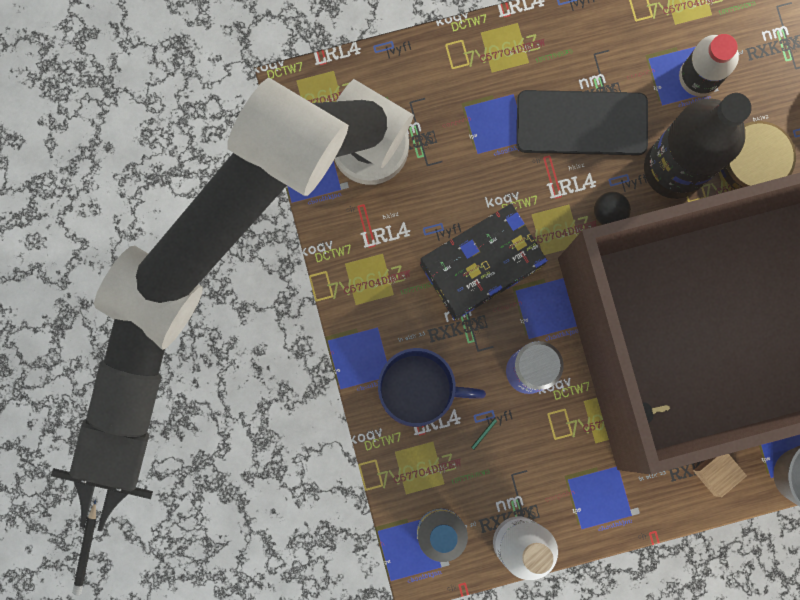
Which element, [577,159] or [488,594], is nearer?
[577,159]

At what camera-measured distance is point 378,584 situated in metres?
2.247

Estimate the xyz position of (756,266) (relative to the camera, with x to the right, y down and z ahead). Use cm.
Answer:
(42.5, -4.0, 164.7)

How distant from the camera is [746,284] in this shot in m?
1.645

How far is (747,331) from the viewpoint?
5.377 ft

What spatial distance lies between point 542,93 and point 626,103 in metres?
0.102

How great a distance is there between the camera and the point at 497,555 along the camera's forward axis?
1.585 meters

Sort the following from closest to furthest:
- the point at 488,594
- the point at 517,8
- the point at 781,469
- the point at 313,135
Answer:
1. the point at 313,135
2. the point at 781,469
3. the point at 517,8
4. the point at 488,594

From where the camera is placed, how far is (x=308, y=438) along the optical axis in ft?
7.450

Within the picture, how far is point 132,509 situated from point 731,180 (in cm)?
114.4

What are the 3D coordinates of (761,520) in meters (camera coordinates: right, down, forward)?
(0.591, 0.360, 2.258)

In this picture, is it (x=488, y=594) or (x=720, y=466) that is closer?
(x=720, y=466)

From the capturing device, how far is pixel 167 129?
232.3cm

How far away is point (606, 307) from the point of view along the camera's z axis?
56.05 inches

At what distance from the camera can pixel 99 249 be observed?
7.553 feet

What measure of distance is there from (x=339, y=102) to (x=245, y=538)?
108.8 centimetres

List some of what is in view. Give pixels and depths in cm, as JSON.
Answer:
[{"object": "pencil", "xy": [85, 551], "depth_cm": 135.0}, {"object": "ball", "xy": [611, 208], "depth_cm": 161.4}]

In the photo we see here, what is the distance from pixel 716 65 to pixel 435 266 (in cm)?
39.2
